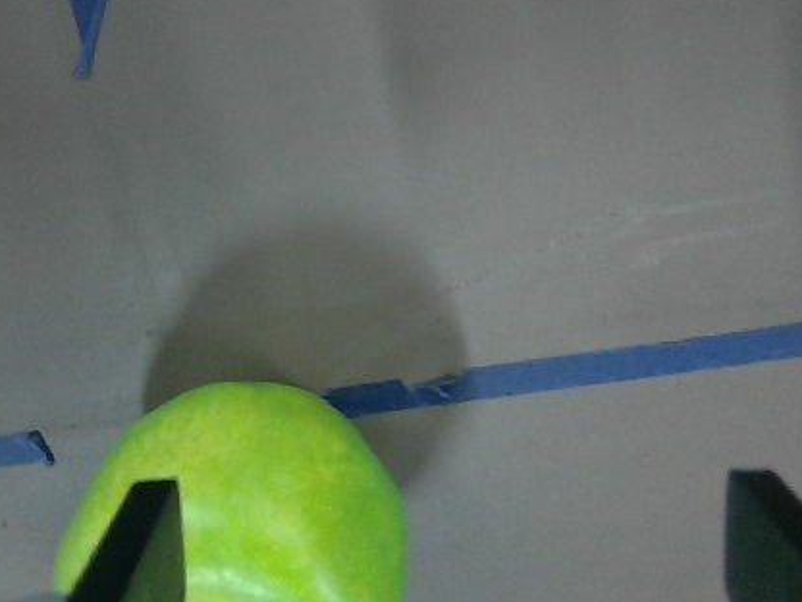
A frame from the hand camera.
- Is the separation between the green apple seen at (294,519) and the tool tip below 2 centimetres? (Y/N)
- N
